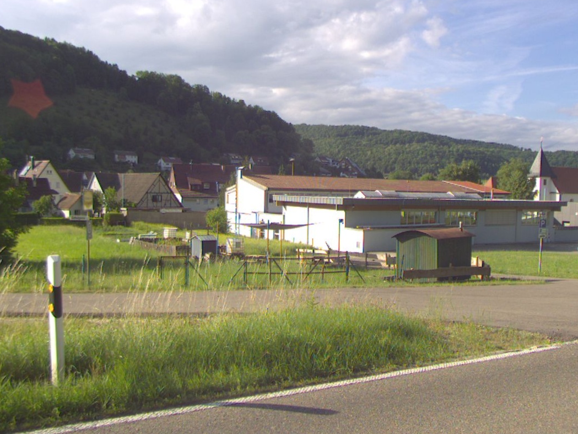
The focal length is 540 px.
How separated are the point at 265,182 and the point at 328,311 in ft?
198

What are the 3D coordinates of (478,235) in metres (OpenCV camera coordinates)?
(21.29, 2.03, 61.23)

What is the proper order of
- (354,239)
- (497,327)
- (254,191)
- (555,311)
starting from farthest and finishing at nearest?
(254,191)
(354,239)
(555,311)
(497,327)

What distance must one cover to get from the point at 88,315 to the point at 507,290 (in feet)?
33.4

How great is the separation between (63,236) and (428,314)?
43.6 m

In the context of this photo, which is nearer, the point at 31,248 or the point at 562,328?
the point at 562,328

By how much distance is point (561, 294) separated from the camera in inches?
498

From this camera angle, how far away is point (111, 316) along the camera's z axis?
37.9 feet

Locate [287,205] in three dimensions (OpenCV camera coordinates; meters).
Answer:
(-0.14, -1.21, 61.84)

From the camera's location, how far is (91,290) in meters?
15.4

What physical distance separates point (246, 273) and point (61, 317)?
8.60 m

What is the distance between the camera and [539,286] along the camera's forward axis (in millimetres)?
14998

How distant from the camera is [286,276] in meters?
19.6

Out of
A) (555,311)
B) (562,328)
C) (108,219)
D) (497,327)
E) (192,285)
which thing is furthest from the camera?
(108,219)

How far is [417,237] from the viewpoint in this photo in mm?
20577

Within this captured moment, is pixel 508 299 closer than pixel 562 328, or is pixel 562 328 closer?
pixel 562 328

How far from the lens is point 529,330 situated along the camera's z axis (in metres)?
7.97

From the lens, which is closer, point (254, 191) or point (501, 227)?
point (501, 227)

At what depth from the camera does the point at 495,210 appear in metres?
62.2

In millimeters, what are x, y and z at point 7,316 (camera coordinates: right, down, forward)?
(-6311, 2154, 12073)

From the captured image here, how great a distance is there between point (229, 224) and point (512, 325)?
69943mm

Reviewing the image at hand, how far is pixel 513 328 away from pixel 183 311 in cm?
663

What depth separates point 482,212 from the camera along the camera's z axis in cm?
6136
